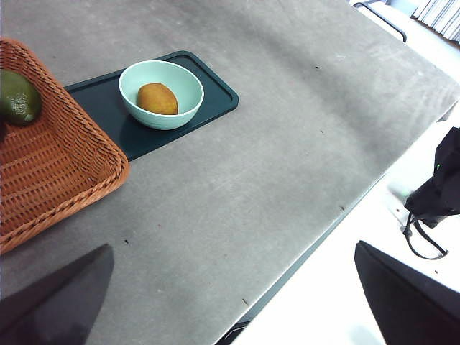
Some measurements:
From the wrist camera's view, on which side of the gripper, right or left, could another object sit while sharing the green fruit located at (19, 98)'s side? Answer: left
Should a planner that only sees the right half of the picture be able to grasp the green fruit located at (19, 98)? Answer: no
